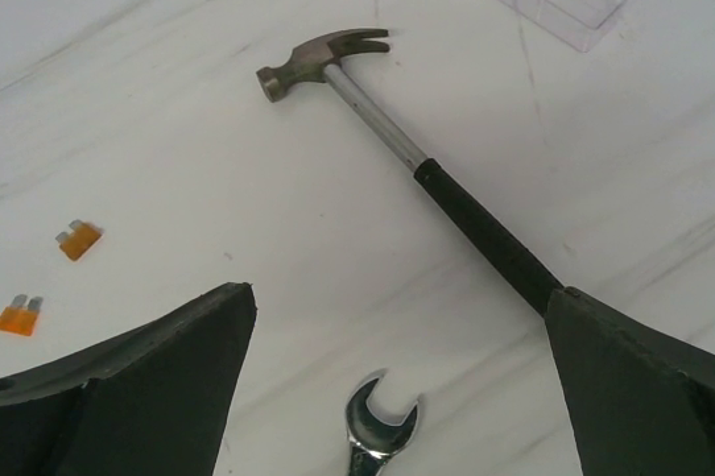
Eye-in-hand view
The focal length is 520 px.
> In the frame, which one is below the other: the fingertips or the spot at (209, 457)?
The spot at (209, 457).
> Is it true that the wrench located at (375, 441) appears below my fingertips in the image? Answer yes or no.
Yes.
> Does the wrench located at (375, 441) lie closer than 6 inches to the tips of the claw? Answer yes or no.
Yes.
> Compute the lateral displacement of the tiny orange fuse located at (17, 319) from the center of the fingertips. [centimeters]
left by 19.6
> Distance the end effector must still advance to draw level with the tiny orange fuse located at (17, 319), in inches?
2.1
